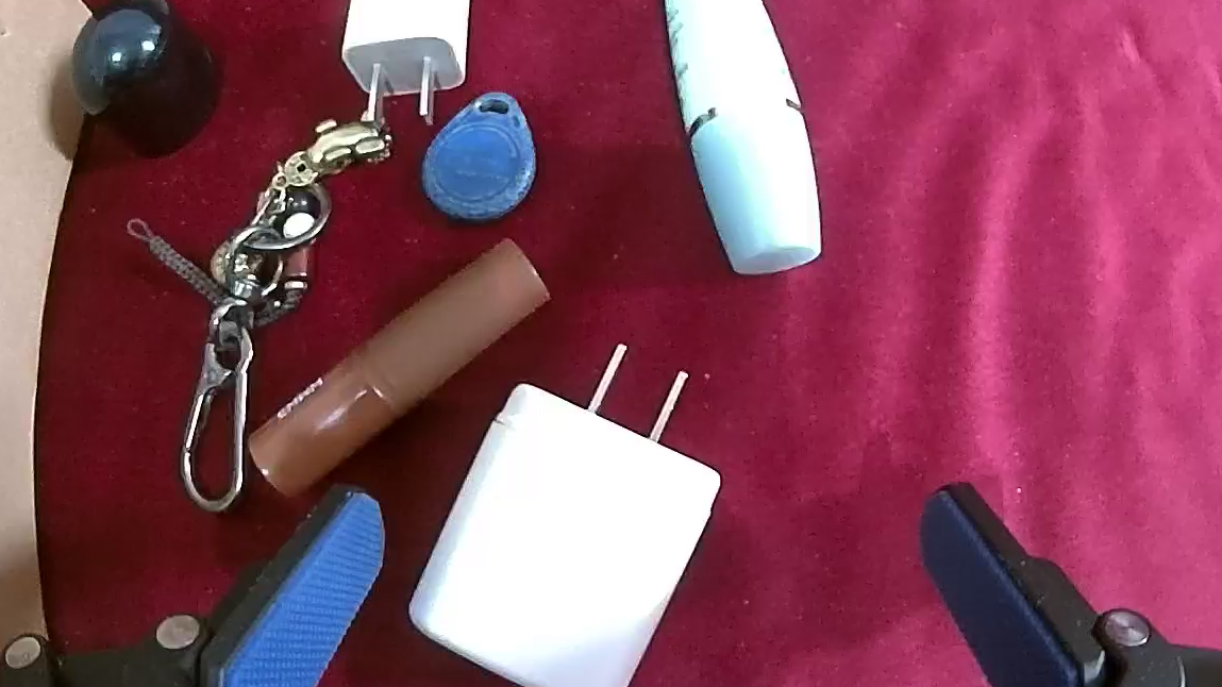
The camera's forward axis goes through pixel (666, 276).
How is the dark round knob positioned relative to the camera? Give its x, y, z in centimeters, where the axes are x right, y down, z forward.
(-12.9, -5.7, 12.0)
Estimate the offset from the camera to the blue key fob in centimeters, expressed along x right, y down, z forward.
(-4.1, -3.0, 14.2)
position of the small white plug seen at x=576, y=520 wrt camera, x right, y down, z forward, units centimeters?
(-1.4, 3.6, 10.4)
